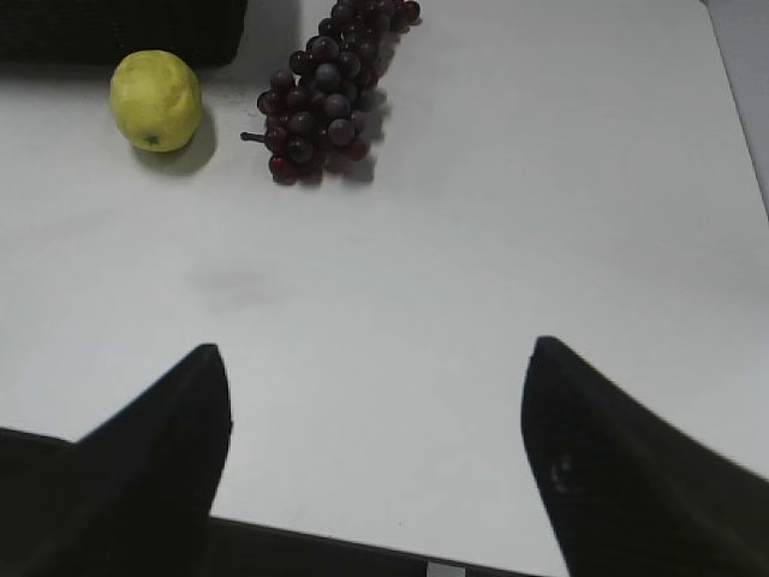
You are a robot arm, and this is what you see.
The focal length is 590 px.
**Across the image, toward the grape at pixel (340,129), which way does the basket at pixel (43,30) need to go? Left or right?
(a) left (b) right**
(b) right

**vertically in the picture, does the basket at pixel (43,30) go down or up to reach the grape at pixel (340,129)?
(a) down (b) up**
(a) down

